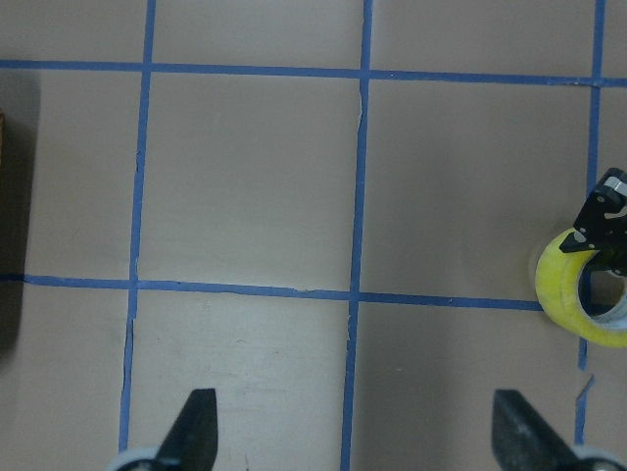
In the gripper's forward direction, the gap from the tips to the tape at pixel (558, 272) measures 25.5 cm.
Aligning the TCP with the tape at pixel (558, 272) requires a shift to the right.
